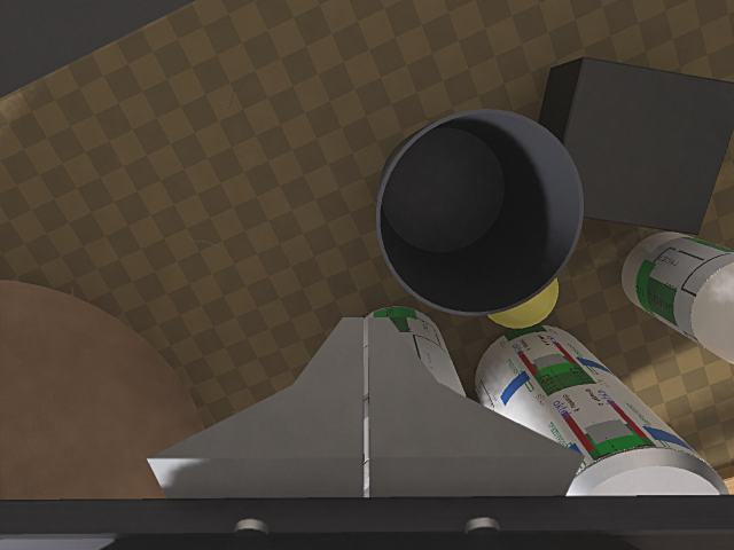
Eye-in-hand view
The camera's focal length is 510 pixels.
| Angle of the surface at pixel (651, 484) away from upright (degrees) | 90° |
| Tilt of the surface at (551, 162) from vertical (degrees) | 2° |
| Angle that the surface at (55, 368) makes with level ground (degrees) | 87° |
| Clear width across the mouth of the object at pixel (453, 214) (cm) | 7.0 centimetres |
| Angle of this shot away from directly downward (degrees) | 16° |
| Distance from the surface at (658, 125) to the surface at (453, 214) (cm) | 9.7 centimetres |
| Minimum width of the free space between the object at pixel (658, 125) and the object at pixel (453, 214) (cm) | 0.8 centimetres |
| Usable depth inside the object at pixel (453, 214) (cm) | 8.1 centimetres |
